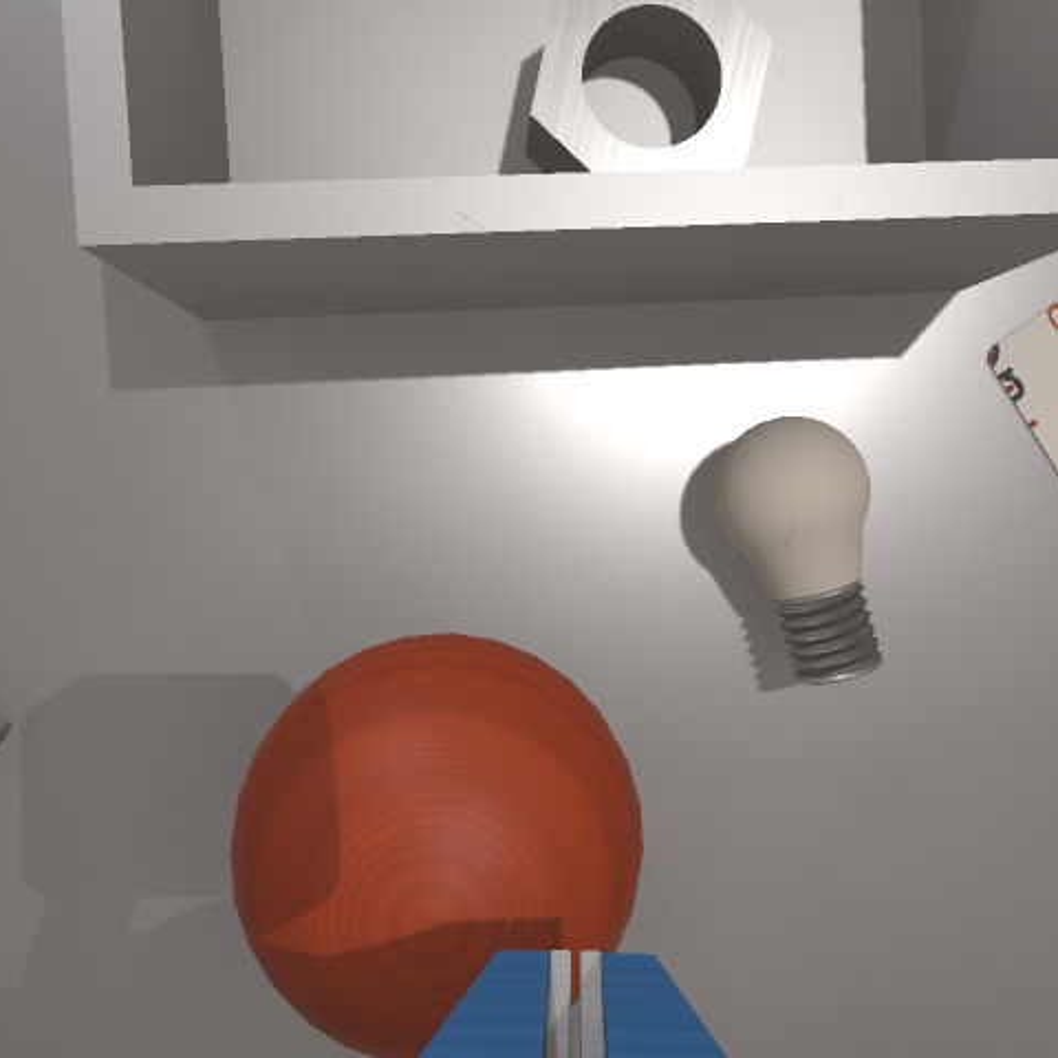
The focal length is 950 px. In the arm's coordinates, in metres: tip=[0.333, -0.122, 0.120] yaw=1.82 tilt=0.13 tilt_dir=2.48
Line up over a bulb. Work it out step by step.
Bulb: at (805, 538)
Going straight down, the gripper lands at: (557, 904)
Error right in the picture: about 0.046 m
Error up in the picture: about 0.048 m
Picture right, in the arm's axes = (cos(yaw), sin(yaw)) = (cos(1.82), sin(1.82)) = (-0.247, 0.969)
Picture up, in the arm's axes = (-sin(yaw), cos(yaw)) = (-0.969, -0.247)
Move = error right * picture right + error up * picture up = 0.046 * (-0.247, 0.969) + 0.048 * (-0.969, -0.247) = (-0.058, 0.033) m
Goal = tip + move = (0.333, -0.122) + (-0.058, 0.033) = (0.275, -0.089) m
Distance to move = sqrt((-0.058)^2 + 0.033^2) = 0.067 m
Lined up already (within 0.02 m)? 0.067 >= 0.02, so no
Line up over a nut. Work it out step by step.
Nut: at (671, 40)
Going straight down, the gripper lands at: (557, 904)
Error right in the picture: about 0.024 m
Error up in the picture: about 0.139 m
Picture right, in the arm's axes = (cos(yaw), sin(yaw)) = (cos(1.82), sin(1.82)) = (-0.247, 0.969)
Picture up, in the arm's axes = (-sin(yaw), cos(yaw)) = (-0.969, -0.247)
Move = error right * picture right + error up * picture up = 0.024 * (-0.247, 0.969) + 0.139 * (-0.969, -0.247) = (-0.141, -0.011) m
Goal = tip + move = (0.333, -0.122) + (-0.141, -0.011) = (0.192, -0.133) m
Distance to move = sqrt((-0.141)^2 + (-0.011)^2) = 0.141 m
Lined up already (within 0.02 m)? 0.141 >= 0.02, so no
